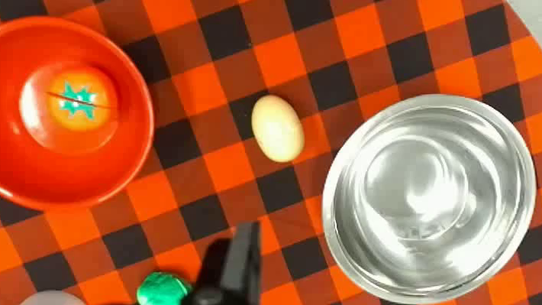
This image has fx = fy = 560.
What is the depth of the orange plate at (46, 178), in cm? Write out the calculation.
True size: about 16.0 cm
Edge pixels: (42, 17), (59, 207)
Size in pixels = sqrt((59 - 42)^2 + (207 - 17)^2) = 191 px
Distance from the camera = focal length * true size / size in pixels = 560 * 16.0 / 191 = 46.9 cm
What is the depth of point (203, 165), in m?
0.543
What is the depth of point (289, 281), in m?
0.589
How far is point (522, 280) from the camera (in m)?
0.624
